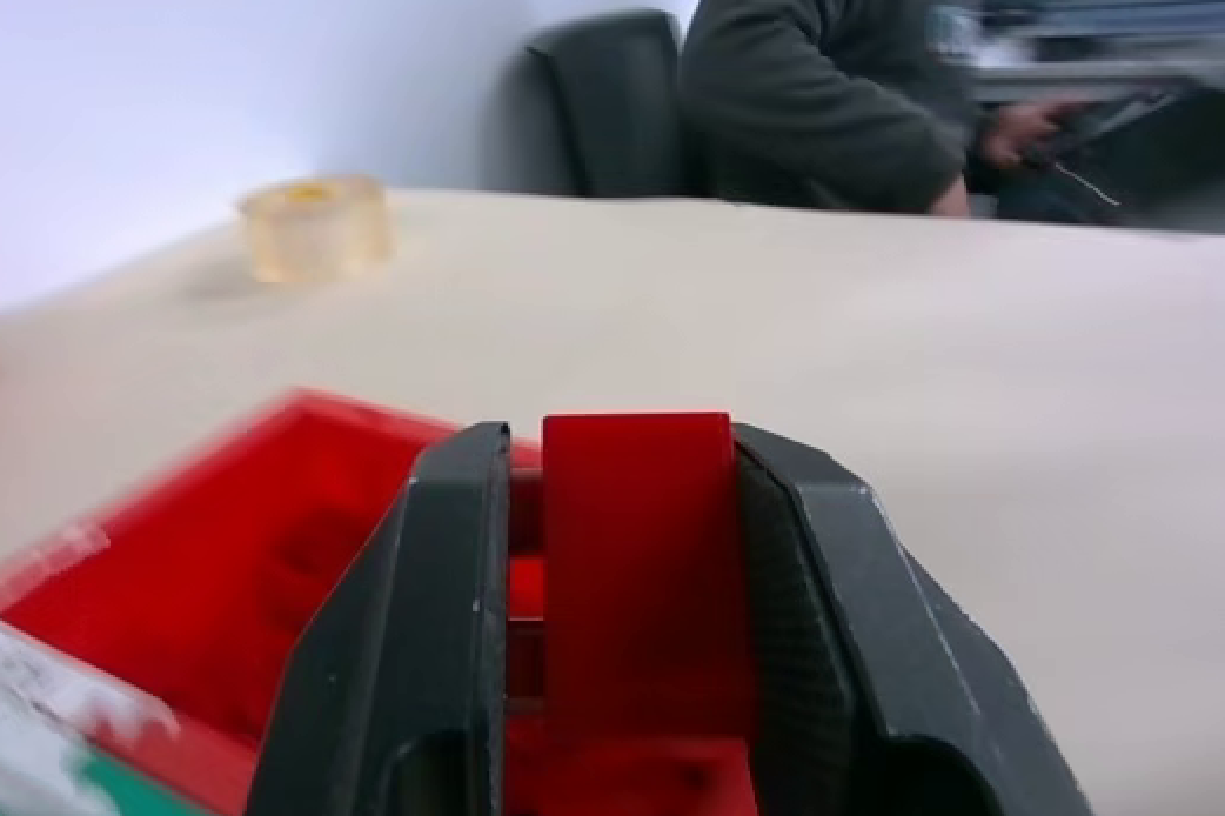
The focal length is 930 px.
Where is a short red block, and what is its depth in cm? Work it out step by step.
Position in the image: (633, 549)
Edges: (648, 412), (648, 737)
Span in pixels = 737 − 412 = 325 px
True span ≈ 3.0 cm
Distance from the camera = focal length × true span ÷ span in pixels = 930 × 3.0 ÷ 325 = 8.6 cm
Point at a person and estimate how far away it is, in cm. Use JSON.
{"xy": [854, 43], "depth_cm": 93.5}
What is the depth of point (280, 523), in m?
0.286
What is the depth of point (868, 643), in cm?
6.1
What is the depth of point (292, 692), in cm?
6.3
